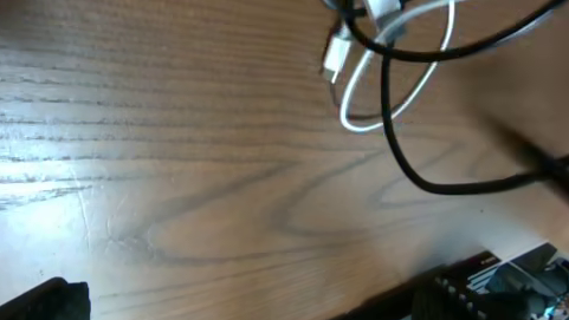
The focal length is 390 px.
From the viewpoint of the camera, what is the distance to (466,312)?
0.09 meters

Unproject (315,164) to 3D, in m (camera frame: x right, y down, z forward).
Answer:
(0.019, 0.003, 0.245)

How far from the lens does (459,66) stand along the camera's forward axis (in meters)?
0.28

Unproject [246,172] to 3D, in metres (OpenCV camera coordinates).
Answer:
(-0.021, 0.007, 0.213)

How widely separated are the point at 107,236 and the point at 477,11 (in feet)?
0.86

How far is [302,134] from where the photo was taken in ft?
0.73

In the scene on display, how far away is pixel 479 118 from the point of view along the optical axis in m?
0.34

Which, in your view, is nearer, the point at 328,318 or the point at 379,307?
the point at 328,318

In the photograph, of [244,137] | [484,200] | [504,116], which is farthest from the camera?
[484,200]

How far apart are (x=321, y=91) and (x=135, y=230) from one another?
12.3cm

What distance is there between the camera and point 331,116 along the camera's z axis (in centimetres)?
23.0

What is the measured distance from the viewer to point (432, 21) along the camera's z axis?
239mm

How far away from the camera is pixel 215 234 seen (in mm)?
224

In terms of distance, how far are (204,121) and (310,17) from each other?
2.77 inches

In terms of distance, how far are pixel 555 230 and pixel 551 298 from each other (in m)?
2.76

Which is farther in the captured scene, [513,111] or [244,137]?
[513,111]

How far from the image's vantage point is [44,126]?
0.14 m
